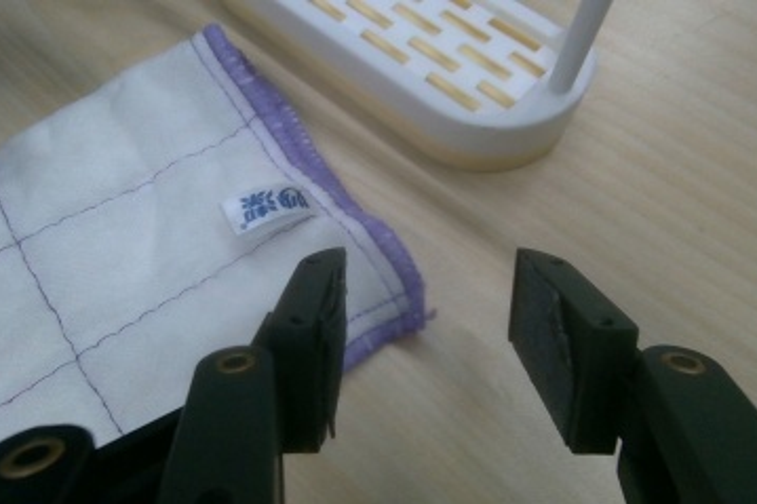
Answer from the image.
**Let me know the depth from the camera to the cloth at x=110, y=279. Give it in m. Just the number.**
0.148

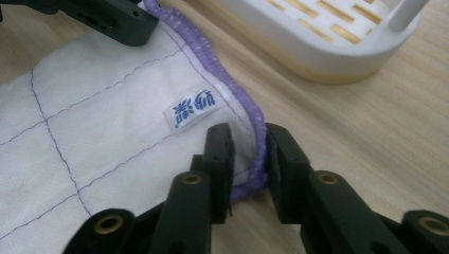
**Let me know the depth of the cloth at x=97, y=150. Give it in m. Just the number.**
0.101

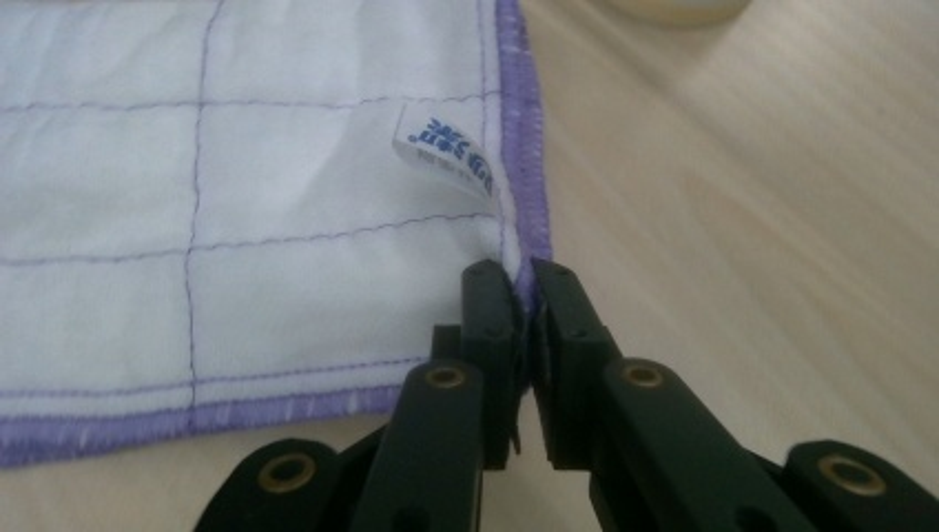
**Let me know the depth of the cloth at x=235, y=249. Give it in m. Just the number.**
0.116

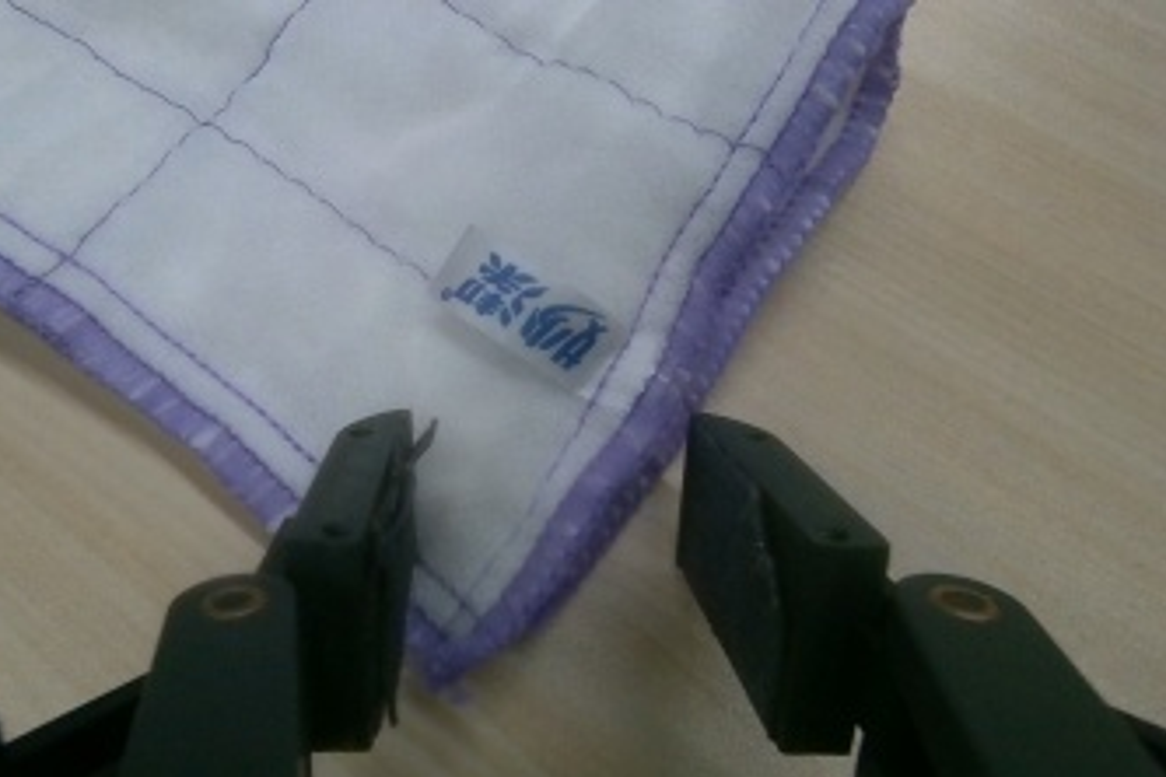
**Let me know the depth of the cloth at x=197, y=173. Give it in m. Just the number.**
0.133

